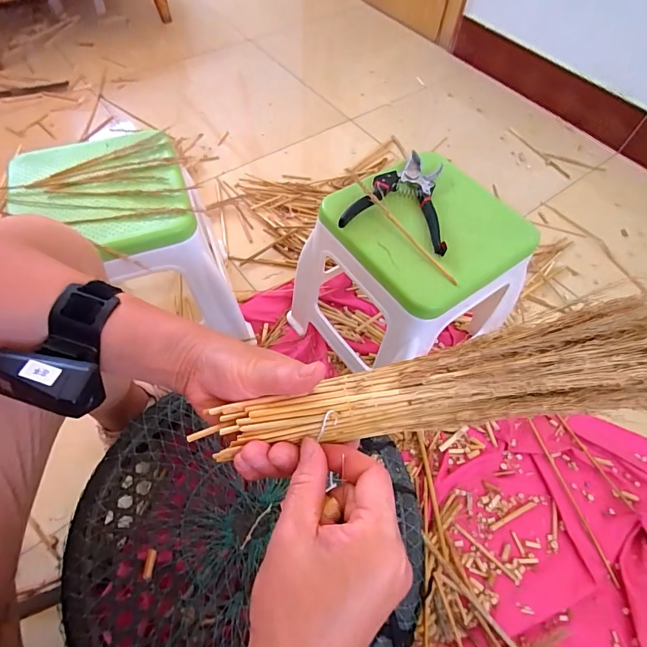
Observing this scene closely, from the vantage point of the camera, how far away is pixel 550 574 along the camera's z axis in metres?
0.608

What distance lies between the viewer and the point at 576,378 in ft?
0.728

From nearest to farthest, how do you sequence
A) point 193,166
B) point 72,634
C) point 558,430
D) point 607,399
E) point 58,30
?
point 607,399 → point 72,634 → point 558,430 → point 193,166 → point 58,30

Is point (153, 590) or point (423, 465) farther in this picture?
point (423, 465)

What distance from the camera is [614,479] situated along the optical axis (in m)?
0.685

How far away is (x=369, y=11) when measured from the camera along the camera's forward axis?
163.3 centimetres

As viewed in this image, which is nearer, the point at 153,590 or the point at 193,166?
the point at 153,590

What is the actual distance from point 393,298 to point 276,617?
0.389m

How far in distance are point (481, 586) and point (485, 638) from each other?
0.063m

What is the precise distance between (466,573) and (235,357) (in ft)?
1.883

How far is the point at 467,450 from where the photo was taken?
2.307 ft

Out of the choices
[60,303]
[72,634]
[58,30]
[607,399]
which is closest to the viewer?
[607,399]

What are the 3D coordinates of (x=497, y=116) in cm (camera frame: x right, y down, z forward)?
(56.5, -67.0, 126.4)

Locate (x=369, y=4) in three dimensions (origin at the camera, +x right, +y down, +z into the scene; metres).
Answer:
(0.197, -1.350, 1.653)

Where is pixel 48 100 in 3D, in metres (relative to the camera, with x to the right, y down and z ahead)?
(-0.850, -0.688, 1.205)

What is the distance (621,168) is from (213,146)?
1167mm

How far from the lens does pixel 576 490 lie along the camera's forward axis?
2.224ft

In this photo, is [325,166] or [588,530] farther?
[325,166]

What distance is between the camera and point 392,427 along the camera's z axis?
0.786 ft

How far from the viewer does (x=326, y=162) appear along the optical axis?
1137mm

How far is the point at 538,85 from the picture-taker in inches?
49.09

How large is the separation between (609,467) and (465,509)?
11.11 inches

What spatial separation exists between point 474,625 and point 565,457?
32.3 cm
